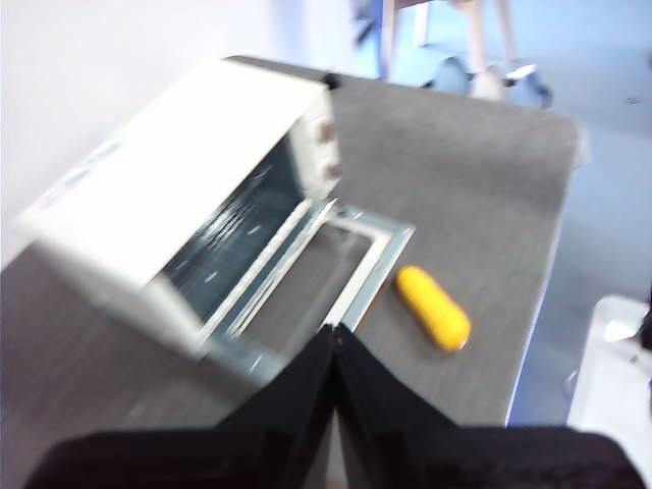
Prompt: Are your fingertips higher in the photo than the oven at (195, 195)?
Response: no

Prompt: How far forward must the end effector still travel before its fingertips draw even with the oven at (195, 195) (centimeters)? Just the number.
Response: 39.8

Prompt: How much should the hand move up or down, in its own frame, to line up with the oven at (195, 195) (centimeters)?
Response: 5.7 down

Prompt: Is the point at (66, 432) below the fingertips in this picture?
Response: yes

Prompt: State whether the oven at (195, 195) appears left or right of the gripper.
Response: left

